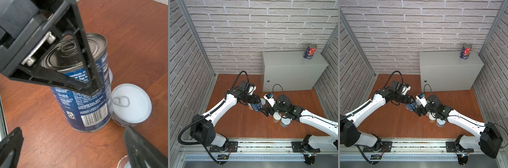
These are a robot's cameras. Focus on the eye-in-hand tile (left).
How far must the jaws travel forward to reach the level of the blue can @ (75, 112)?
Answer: 3.5 cm.
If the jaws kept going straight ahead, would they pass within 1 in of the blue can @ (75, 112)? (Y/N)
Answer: Y
